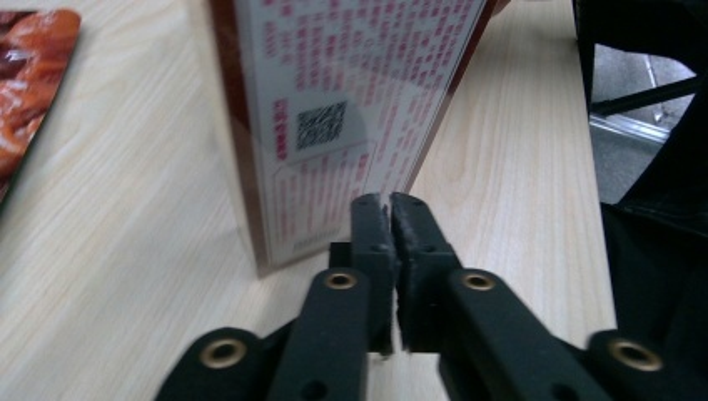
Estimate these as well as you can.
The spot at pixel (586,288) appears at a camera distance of 14.2 cm.
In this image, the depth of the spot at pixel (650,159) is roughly 108.5 cm.
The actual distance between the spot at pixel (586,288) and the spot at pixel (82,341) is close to 17.7 cm.
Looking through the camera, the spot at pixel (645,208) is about 28.7 cm away.
